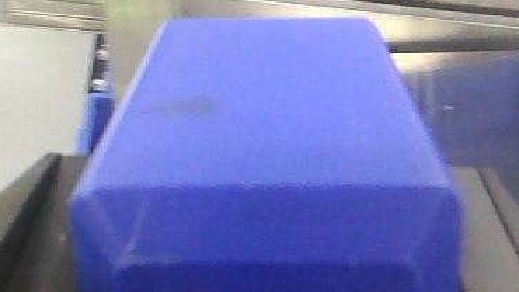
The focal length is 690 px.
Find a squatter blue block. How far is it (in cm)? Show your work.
Position in the image: (268, 212)
Opposite edges: (73, 223), (460, 223)
Size in the image = 460 − 73 = 387 px
Actual size ≈ 4.2 cm
Depth = focal length × actual size / size in the image = 690 × 4.2 / 387 = 7.5 cm
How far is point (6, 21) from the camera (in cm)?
72.1
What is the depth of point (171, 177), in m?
0.077
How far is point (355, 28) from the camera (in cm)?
12.8
